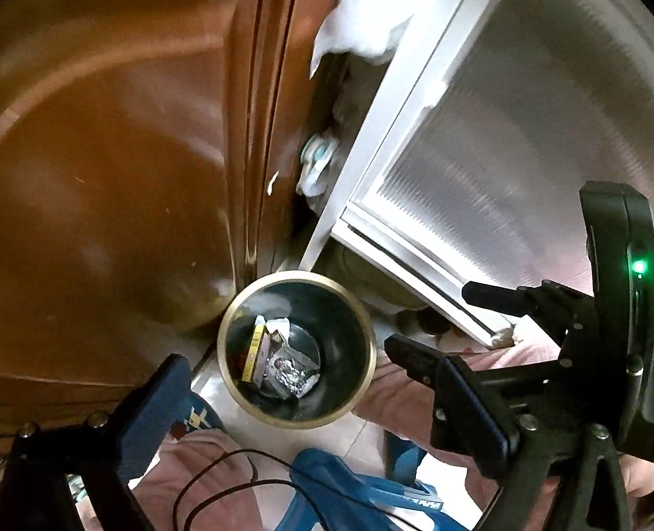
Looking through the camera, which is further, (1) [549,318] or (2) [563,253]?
(2) [563,253]

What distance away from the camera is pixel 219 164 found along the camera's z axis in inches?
6.61

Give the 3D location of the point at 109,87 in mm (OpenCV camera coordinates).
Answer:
(-68, -59, 63)

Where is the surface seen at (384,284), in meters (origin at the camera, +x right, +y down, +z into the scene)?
(0.089, 0.029, 0.454)

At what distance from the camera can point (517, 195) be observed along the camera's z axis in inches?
7.69

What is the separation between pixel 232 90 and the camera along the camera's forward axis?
0.126 metres

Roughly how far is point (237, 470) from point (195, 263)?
1.182ft

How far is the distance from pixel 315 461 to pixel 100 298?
0.565 metres

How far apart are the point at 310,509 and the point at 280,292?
15.83 inches

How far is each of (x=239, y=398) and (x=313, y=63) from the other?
38.7cm

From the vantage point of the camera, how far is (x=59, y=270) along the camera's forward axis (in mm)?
85

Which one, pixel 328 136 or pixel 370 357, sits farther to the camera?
pixel 370 357

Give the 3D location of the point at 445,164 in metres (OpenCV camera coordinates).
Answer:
(0.095, -0.081, 0.214)

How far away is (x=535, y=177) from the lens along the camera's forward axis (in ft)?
0.568

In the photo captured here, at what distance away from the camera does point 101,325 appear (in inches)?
5.42

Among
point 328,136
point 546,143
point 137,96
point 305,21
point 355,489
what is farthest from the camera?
point 355,489

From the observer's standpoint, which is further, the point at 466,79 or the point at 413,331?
the point at 413,331

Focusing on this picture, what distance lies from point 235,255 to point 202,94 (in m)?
0.223

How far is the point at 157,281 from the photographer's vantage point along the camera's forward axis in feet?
0.594

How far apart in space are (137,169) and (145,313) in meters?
0.130

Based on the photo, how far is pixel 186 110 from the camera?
108 mm

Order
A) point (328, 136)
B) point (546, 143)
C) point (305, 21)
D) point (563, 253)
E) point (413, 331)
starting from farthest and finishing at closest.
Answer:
point (413, 331), point (328, 136), point (563, 253), point (546, 143), point (305, 21)

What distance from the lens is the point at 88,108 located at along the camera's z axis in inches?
2.37
